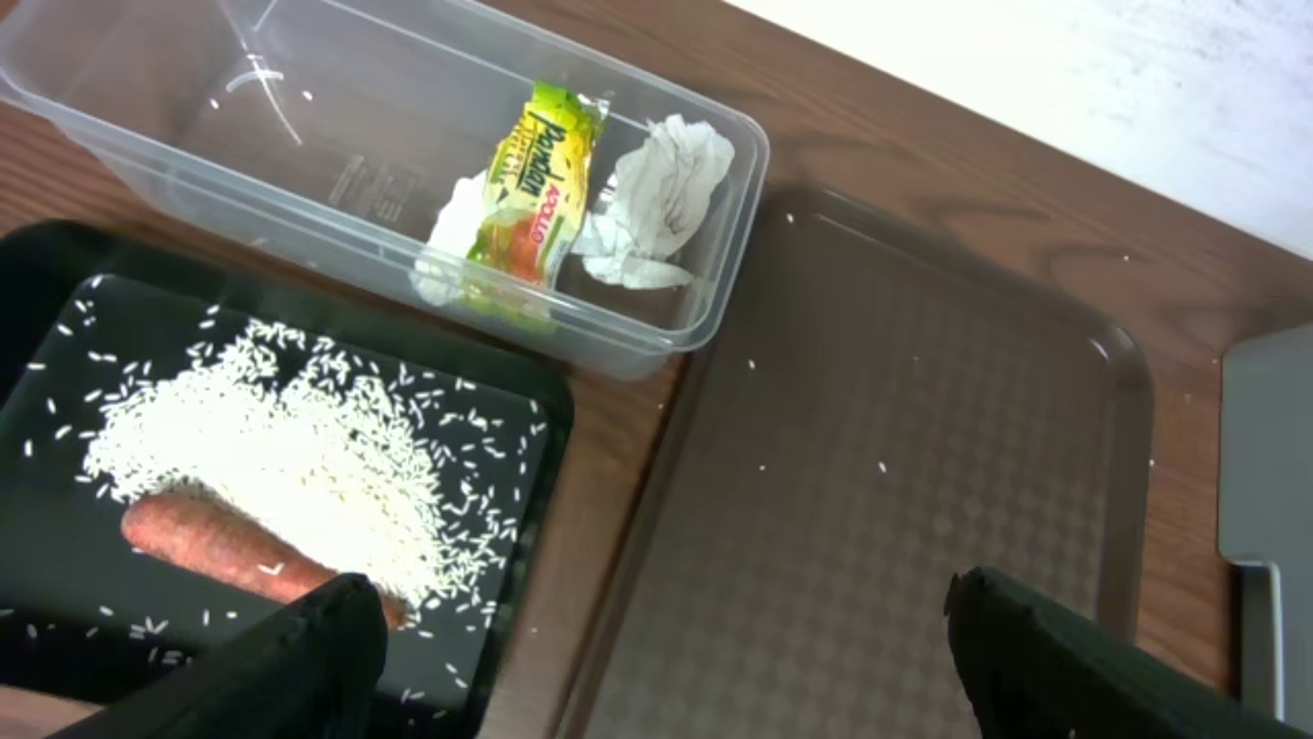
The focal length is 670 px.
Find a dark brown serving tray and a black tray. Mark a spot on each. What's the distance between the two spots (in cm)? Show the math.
Dark brown serving tray: pixel (905, 444), depth ≈ 40.6 cm
Black tray: pixel (70, 565), depth ≈ 30.2 cm
Offset across the image ≈ 42.2 cm
Depth offset = 40.6 − 30.2 = 10.4 cm
Total distance = √(offset across the image² + depth offset²) = √(42.2² + 10.4²) = 43.5 cm
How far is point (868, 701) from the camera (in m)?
0.36
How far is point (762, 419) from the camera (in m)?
0.39
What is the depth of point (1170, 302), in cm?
48.8
